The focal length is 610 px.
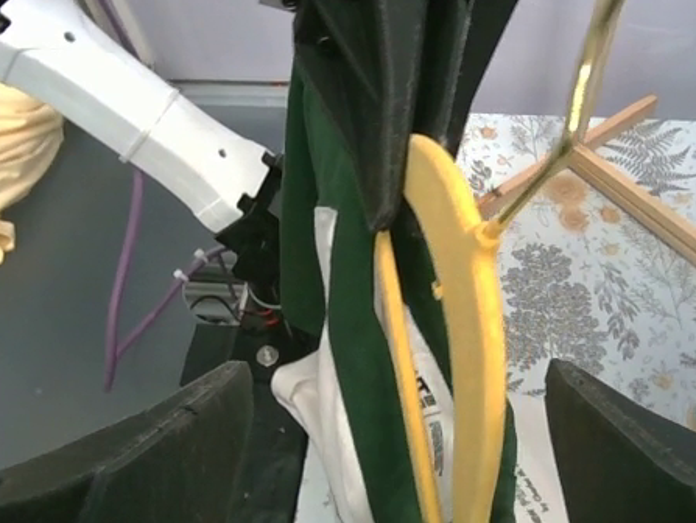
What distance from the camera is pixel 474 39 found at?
179 mm

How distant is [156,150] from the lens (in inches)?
17.80

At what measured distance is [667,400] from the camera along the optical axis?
492mm

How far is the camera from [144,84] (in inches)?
17.36

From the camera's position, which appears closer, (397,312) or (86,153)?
(397,312)

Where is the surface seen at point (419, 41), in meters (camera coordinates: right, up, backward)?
(0.020, 0.062, -0.174)

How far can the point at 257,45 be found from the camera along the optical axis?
30.06 inches

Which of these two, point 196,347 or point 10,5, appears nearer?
point 10,5

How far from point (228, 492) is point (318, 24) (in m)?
0.154

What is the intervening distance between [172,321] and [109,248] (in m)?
0.127

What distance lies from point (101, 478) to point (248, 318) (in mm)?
509

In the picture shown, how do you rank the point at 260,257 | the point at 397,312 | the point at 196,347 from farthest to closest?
the point at 196,347 → the point at 260,257 → the point at 397,312

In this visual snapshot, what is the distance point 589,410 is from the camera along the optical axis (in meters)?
0.109

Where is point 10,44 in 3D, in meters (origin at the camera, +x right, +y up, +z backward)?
(-0.205, 0.132, -0.397)

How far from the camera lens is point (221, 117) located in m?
0.779

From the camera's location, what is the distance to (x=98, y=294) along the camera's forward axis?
2.082 feet

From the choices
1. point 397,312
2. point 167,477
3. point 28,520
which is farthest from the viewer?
point 397,312

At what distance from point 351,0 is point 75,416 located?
0.482m

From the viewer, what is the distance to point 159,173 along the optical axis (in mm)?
467

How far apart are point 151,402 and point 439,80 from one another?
1.503ft

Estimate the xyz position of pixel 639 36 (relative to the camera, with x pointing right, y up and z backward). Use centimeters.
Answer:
(32.4, 25.1, -66.6)

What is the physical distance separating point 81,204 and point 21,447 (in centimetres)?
28.2
